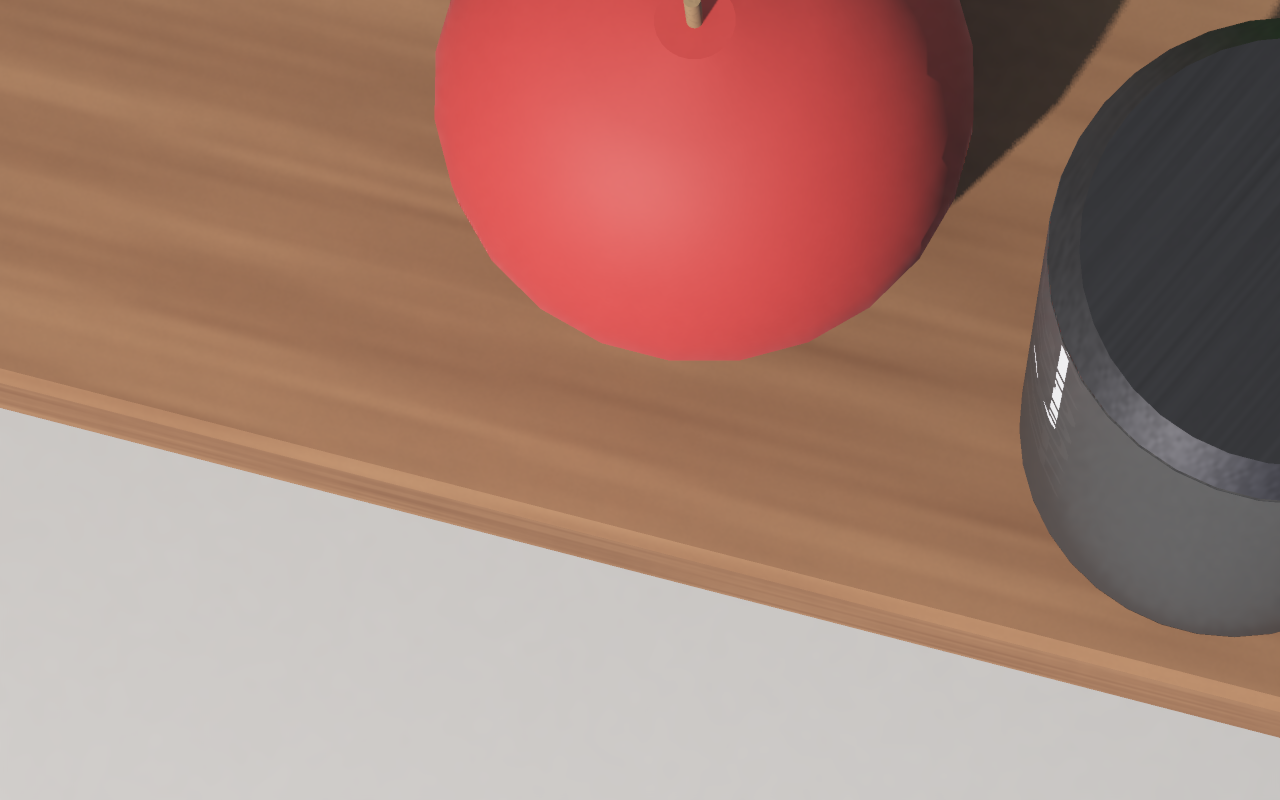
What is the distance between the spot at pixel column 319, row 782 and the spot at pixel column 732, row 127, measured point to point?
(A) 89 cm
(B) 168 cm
A
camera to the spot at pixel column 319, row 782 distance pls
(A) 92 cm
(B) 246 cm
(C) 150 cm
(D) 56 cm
C
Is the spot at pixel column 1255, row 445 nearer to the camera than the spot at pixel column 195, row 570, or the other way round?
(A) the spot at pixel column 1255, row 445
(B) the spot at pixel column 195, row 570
A
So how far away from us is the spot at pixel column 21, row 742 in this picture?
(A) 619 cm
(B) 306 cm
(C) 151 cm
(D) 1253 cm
C
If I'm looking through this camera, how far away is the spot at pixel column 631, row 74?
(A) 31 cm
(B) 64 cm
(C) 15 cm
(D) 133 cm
B
